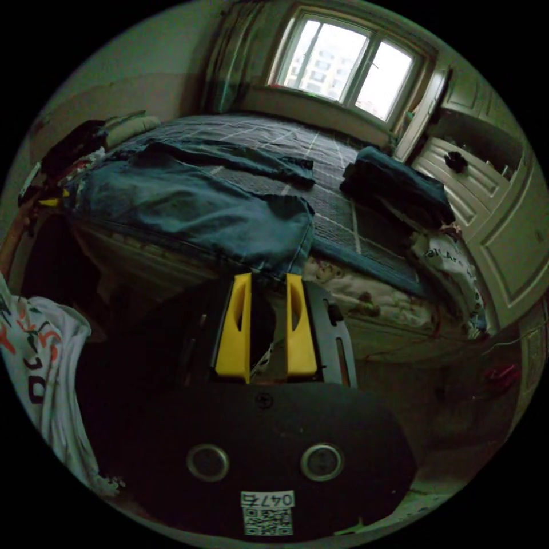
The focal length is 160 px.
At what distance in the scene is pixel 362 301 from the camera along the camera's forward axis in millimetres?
286

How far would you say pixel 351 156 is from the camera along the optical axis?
39.53 inches

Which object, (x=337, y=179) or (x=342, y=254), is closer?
(x=342, y=254)

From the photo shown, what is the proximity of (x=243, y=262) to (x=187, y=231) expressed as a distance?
0.12 m

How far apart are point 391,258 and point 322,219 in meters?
0.21

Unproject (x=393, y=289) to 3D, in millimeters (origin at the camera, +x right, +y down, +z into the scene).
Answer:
(272, 27, 317)

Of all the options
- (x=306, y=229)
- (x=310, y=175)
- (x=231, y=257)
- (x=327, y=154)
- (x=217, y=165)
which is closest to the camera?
(x=231, y=257)

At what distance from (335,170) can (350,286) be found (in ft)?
2.18

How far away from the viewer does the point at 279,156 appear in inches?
21.63

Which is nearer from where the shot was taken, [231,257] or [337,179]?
[231,257]

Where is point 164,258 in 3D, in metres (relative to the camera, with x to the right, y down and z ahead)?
(-0.222, -0.038, 0.273)

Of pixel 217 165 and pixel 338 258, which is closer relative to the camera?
pixel 338 258

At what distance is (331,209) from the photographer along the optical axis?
0.42 meters

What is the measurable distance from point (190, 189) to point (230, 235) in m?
0.18

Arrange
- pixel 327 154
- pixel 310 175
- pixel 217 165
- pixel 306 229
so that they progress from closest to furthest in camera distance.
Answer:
pixel 306 229 < pixel 217 165 < pixel 310 175 < pixel 327 154

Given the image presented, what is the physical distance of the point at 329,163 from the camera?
692 mm

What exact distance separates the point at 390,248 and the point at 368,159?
297 mm

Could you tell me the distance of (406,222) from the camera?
42.8 cm

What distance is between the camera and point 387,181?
1.240 ft

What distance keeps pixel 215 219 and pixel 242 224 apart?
0.163 ft

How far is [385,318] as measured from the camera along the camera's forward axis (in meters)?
0.29

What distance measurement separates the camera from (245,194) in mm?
329

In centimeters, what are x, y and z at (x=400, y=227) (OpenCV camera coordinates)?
(43.8, -18.0, 45.7)
